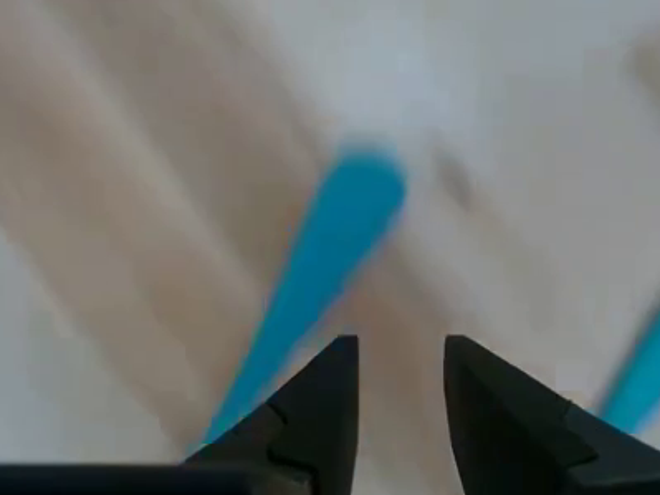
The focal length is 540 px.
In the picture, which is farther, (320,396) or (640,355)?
(640,355)

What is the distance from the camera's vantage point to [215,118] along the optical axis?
135 mm

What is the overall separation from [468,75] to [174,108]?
0.073 meters

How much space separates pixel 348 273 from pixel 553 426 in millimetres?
76

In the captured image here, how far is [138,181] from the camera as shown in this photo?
5.39 inches

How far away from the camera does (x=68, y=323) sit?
0.141 m

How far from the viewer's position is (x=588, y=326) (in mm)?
136

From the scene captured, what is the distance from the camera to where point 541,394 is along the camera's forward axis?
0.249 ft

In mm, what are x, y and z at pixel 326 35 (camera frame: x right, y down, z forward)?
(-1, -51, 132)

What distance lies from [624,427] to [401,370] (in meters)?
0.061

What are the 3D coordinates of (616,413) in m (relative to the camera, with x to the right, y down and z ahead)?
(0.075, 0.044, 0.136)

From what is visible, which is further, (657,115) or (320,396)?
(657,115)

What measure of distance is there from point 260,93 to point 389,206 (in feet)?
0.138

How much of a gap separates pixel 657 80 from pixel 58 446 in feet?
0.595

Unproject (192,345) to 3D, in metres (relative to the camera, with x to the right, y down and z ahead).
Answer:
(-0.036, 0.026, 0.140)

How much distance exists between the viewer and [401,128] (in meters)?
0.133

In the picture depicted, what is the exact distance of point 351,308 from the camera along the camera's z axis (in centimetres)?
13.8

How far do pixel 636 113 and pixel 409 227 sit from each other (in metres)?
0.063

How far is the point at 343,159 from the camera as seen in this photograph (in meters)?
0.134

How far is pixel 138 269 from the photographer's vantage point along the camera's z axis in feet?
0.457

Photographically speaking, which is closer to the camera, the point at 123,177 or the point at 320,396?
the point at 320,396
